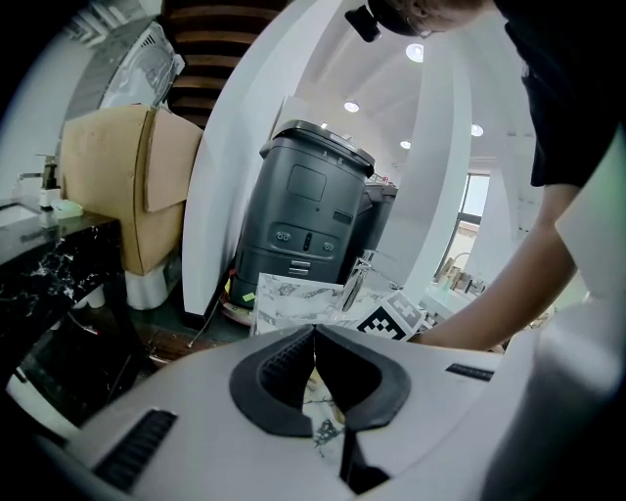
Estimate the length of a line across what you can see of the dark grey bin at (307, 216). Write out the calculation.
True size ≈ 53.1 cm
Opposite edges: (247, 211), (351, 236)
Size in the image = √((351 - 247)² + (236 - 211)²) = 107 px
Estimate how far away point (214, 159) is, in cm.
40.0
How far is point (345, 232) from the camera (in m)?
0.746
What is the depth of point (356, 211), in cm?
74.0
